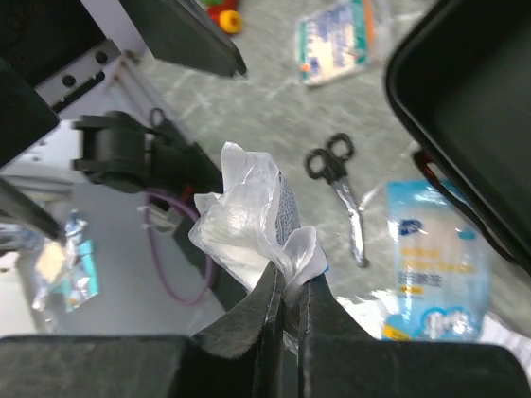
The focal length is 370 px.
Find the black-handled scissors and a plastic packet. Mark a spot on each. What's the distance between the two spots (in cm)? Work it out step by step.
Black-handled scissors: pixel (331, 169), depth ≈ 41.0 cm
Plastic packet: pixel (345, 36), depth ≈ 41.2 cm
Offset across the image ≈ 14.9 cm
Depth offset = 41.2 − 41.0 = 0.2 cm
Straight-line distance = √(offset across the image² + depth offset²) = √(14.9² + 0.2²) = 14.9 cm
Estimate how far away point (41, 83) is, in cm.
17.7
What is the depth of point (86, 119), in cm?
41.5
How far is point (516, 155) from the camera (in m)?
0.31
